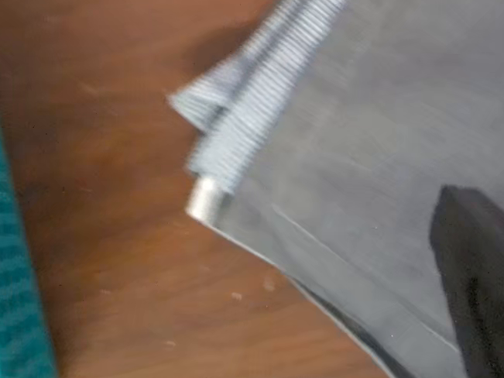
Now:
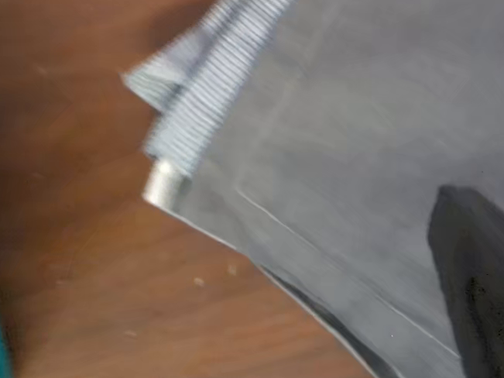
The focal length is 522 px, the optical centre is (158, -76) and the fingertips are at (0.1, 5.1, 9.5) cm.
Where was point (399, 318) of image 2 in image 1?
[430, 335]
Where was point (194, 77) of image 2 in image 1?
[236, 100]
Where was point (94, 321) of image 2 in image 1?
[136, 329]
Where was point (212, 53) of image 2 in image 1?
[253, 77]
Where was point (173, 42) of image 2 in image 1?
[215, 66]
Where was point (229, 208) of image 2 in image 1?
[268, 225]
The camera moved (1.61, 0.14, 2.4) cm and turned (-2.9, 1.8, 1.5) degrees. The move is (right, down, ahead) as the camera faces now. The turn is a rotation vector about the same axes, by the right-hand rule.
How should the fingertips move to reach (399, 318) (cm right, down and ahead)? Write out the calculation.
In image 1: (430, 335)
Lens distortion: small
With the camera's turn undone = (430, 335) rotated by (2.9, -1.8, -1.5) degrees = (410, 281)
Parallax in y = 281 − 318 = -37 px
Pixels from centre = 281 − (-76) = 357 px
Depth = (focal length × move down − pixels from centre × move ahead) ÷ parallax = (522 × 0.14 − 357 × 2.4) ÷ (-37) = (73.08 − 856.8) ÷ (-37) = -783.72 ÷ (-37) = 21.2 cm
Right of the camera ≈ 9.8 cm
Down from the camera ≈ 15.0 cm
Offset = (right, down, depth) − fingertips = (9.8, 15.0, 21.2) − (0.1, 5.1, 9.5) = (9.7, 9.9, 11.7) cm
Between the fingers? no
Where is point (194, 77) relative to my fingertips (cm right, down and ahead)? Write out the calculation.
In image 1: (236, 100)
Lens distortion: small
With the camera's turn undone = (236, 100) rotated by (2.9, -1.8, -1.5) degrees = (222, 69)
Parallax in x = 222 − 194 = 28 px
Pixels from centre = 222 − 158 = 64 px
Depth = (focal length × move right − pixels from centre × move ahead) ÷ parallax = (522 × 1.61 − 64 × 2.4) ÷ 28 = (840.42 − 153.6) ÷ 28 = 686.82 ÷ 28 = 24.5 cm
Right of the camera ≈ 1.7 cm
Down from the camera ≈ 6.7 cm
Offset = (right, down, depth) − fingertips = (1.7, 6.7, 24.5) − (0.1, 5.1, 9.5) = (1.6, 1.6, 15.0) cm
Between the fingers? no
